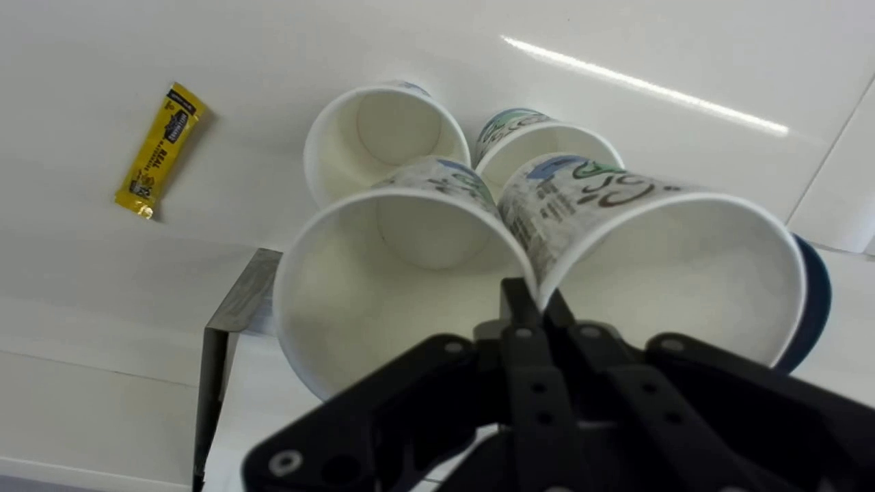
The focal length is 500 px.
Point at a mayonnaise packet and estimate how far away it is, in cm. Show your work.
Pixel: (160, 149)
Edge pixels: (144, 141), (178, 159)
Size in pixels = √((178 − 144)² + (159 − 141)²) = 38 px
True size ≈ 2.7 cm
Distance from the camera = focal length × true size ÷ size in pixels = 500 × 2.7 ÷ 38 = 35.5 cm
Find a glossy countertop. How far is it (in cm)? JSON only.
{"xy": [683, 27], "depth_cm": 33.8}
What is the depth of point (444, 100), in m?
0.36
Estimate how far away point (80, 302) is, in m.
0.43
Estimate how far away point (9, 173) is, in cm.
37.7
